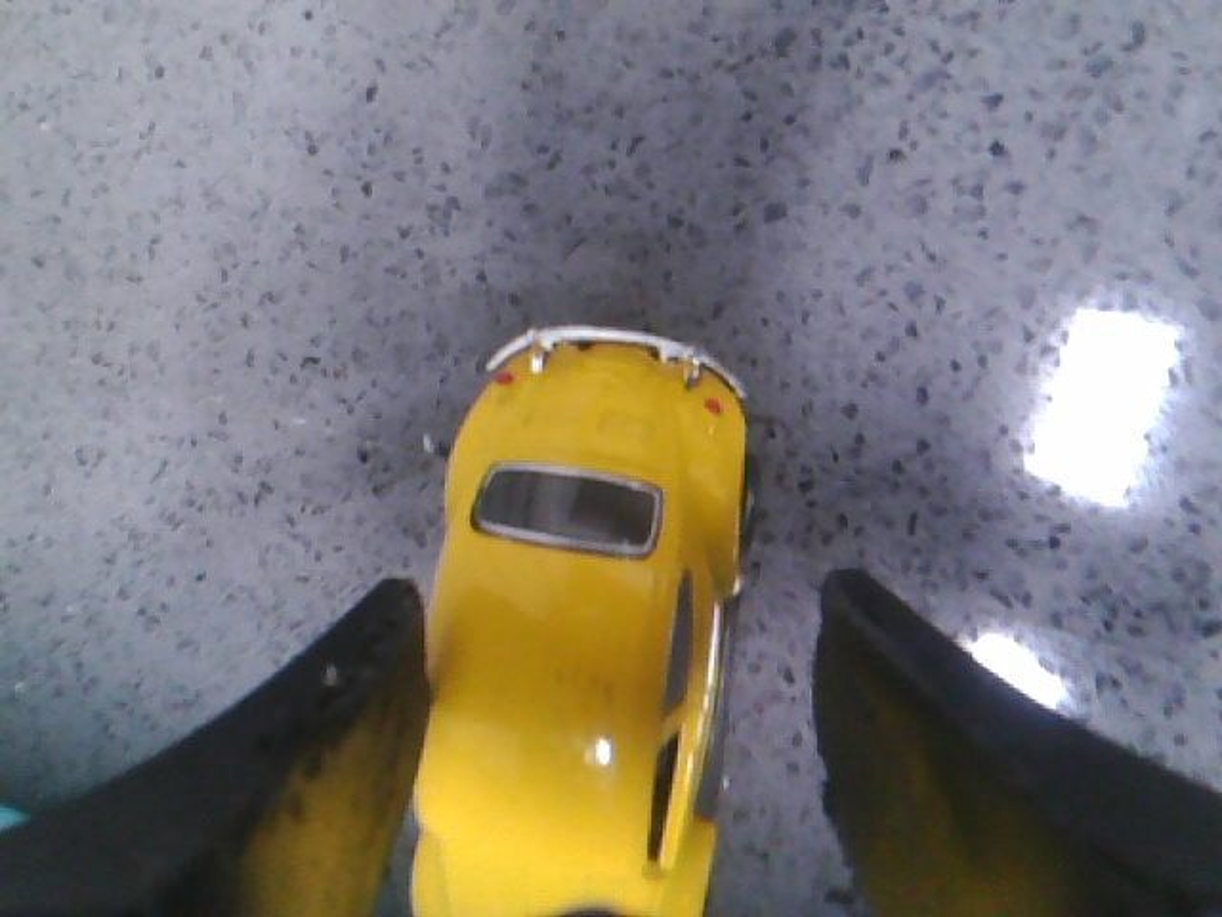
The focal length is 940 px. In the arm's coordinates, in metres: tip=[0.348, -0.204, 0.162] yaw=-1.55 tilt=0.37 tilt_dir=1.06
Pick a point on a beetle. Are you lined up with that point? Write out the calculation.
Beetle: at (583, 652)
Where the gripper would land: (615, 677)
Offset right in the image ≈ -0.005 m
Offset up in the image ≈ 0.003 m
Image right, in the arm's axes = (cos(yaw), sin(yaw)) = (cos(-1.55), sin(-1.55)) = (0.021, -1.000)
Image up, in the arm's axes = (-sin(yaw), cos(yaw)) = (1.000, 0.021)
Move = offset right × image right + offset up × image up = -0.005 × (0.021, -1.000) + 0.003 × (1.000, 0.021) = (0.003, 0.005) m
Goal = tip + move = (0.348, -0.204) + (0.003, 0.005) = (0.351, -0.199) m
Length of the move = √(0.003² + 0.005²) = 0.006 m
Lined up (within 0.02 m)? 0.006 < 0.02, so yes
